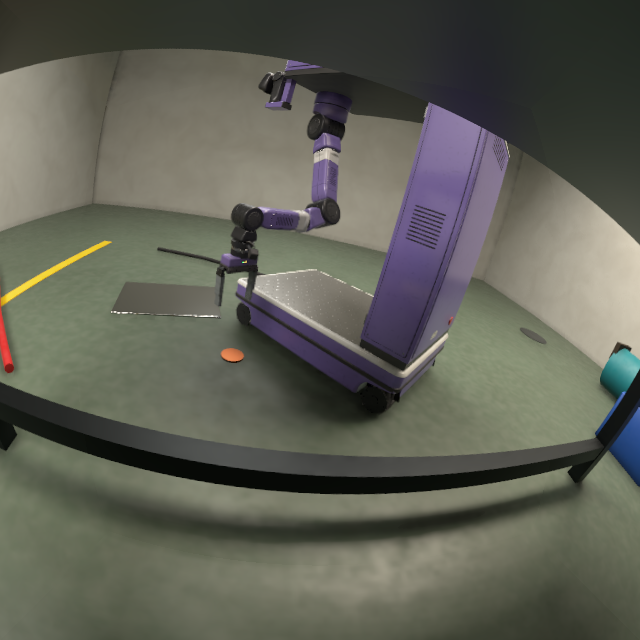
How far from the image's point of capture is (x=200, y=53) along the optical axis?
2474 millimetres

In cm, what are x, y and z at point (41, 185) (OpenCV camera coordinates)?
(-269.9, -130.3, 197.0)

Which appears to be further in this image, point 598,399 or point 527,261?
point 527,261

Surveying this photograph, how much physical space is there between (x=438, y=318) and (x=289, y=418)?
52.8cm

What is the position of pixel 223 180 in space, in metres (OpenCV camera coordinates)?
(-1.106, -1.598, 3.223)

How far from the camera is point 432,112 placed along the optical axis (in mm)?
637

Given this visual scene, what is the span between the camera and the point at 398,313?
82.5 centimetres

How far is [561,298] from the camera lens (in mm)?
2667

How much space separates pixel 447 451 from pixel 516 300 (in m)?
3.330

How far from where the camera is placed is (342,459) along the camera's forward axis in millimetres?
535

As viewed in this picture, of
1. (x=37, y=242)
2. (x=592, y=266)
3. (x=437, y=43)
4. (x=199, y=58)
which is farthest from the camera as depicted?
(x=199, y=58)

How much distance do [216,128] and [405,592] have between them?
3917mm

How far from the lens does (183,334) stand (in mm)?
1095

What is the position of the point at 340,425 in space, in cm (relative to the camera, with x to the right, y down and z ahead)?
(6.0, 30.8, 87.5)

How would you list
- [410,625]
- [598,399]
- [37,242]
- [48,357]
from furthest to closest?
[37,242] > [598,399] > [48,357] > [410,625]

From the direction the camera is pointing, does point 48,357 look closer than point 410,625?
No

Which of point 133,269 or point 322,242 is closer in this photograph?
point 133,269

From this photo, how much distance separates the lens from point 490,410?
110.8 cm

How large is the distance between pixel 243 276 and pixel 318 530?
1502 millimetres

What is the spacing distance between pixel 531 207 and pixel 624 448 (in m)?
3.353

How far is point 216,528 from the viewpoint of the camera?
0.499 meters

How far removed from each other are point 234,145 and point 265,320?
2847mm

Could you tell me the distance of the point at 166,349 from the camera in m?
0.984
